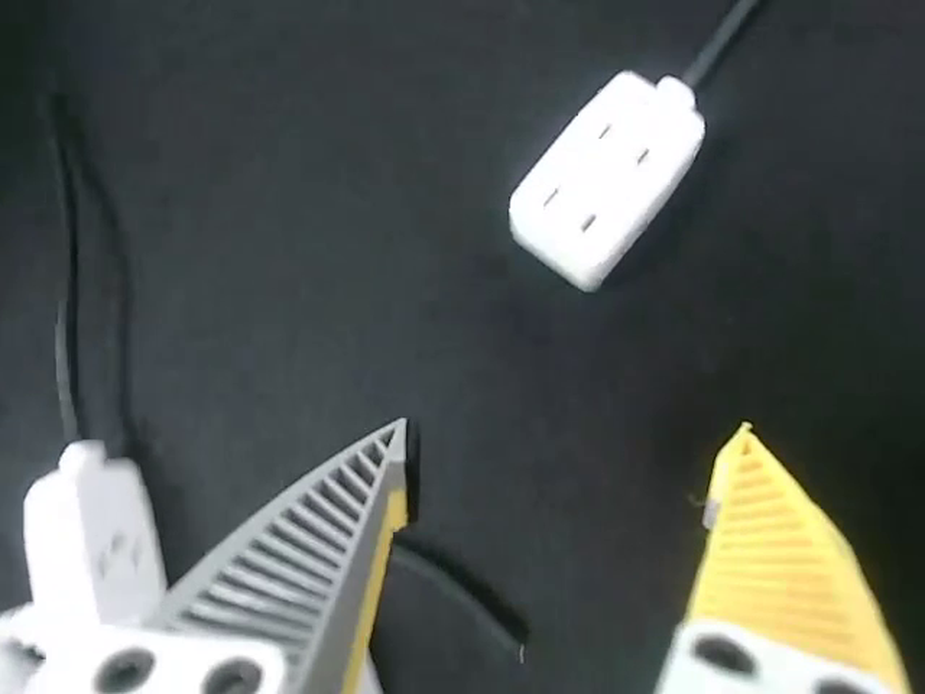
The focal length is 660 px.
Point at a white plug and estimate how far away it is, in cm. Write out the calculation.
Position in the image: (593, 194)
Edge pixels: (540, 258), (681, 82)
Size in pixels = sqrt((681 - 540)**2 + (258 - 82)**2) = 226 px
Actual size ~ 6.1 cm
Depth = focal length * actual size / size in pixels = 660 * 6.1 / 226 = 17.8 cm
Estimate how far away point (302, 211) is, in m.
0.205
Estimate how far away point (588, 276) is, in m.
0.168
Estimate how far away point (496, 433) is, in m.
0.183
